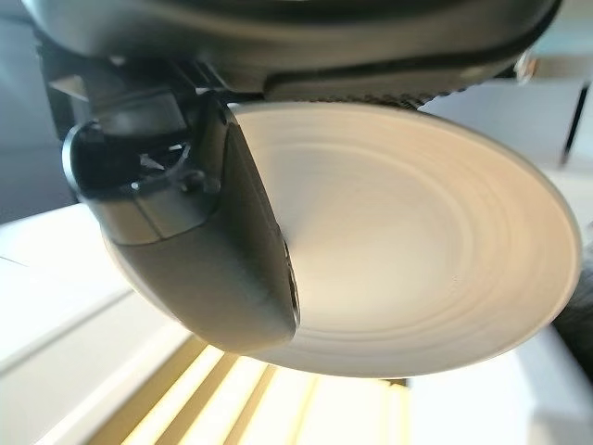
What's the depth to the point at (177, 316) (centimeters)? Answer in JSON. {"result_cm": 6.7}
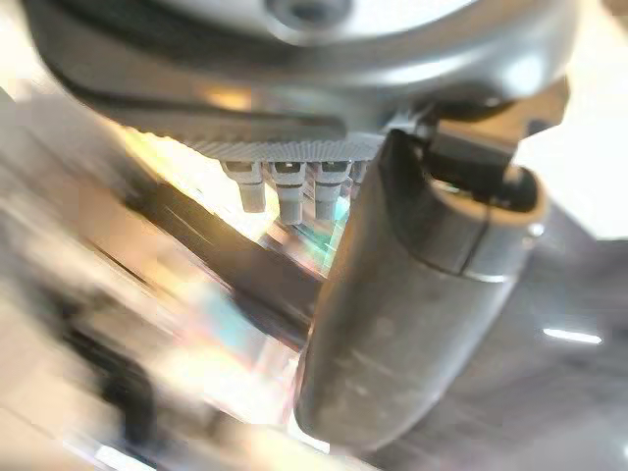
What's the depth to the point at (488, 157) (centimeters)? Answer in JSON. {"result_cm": 4.9}
